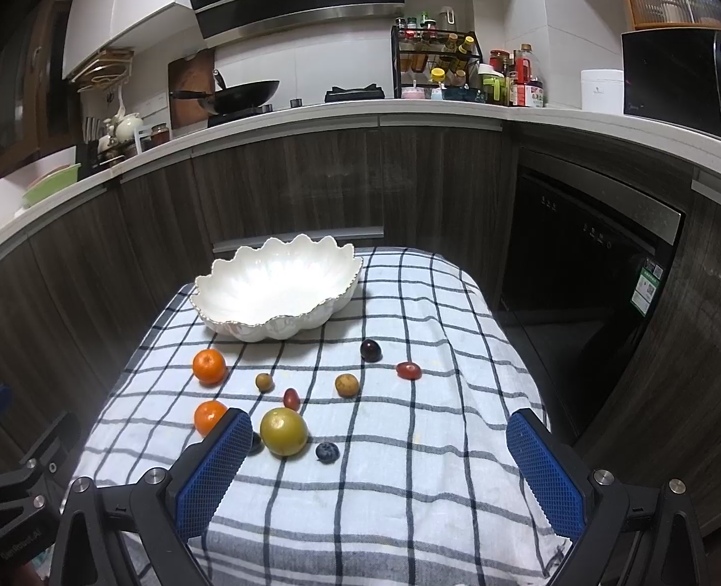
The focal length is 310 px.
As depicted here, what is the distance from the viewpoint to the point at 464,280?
53.0cm

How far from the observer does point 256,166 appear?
2.748 ft

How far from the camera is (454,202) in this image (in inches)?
34.60

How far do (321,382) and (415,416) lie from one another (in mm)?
122

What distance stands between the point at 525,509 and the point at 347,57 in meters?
1.529

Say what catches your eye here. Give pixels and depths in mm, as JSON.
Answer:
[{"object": "dark blue check", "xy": [426, 473], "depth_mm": 241}, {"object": "red cherry tomato", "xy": [409, 371], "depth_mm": 345}, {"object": "large round yellow-green fruit", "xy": [284, 430], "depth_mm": 260}, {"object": "small blueberry", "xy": [327, 451], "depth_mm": 262}, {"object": "red oval grape", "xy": [291, 398], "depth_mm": 325}, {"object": "dark plum-coloured round fruit", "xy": [370, 350], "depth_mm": 378}]

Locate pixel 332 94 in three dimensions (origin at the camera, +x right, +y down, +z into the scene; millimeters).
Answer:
(-101, -666, 883)

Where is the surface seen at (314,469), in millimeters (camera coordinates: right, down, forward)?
(-46, 165, 257)

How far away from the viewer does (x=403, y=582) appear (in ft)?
0.503

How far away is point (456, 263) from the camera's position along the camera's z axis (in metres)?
0.986

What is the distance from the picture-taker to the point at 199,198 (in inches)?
34.88

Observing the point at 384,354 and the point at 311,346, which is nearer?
the point at 384,354

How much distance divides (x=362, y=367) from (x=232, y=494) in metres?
0.215

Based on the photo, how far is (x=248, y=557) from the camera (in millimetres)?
177

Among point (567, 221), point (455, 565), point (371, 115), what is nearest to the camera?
point (455, 565)

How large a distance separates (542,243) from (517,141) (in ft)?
1.033

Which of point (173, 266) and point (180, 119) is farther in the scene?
point (180, 119)

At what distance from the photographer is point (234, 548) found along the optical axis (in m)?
0.183
